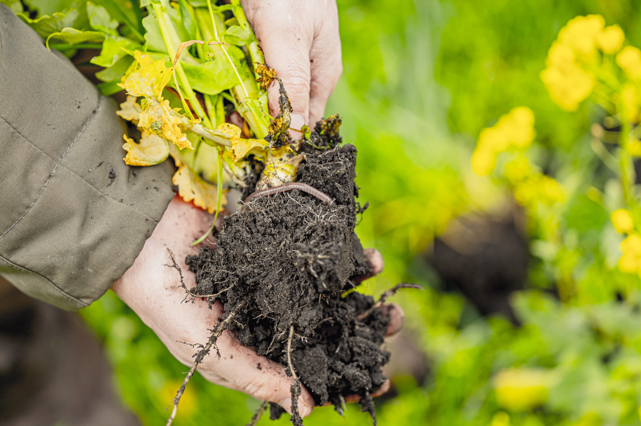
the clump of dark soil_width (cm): 10.2
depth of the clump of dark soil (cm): 23.7
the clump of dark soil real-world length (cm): 16.1
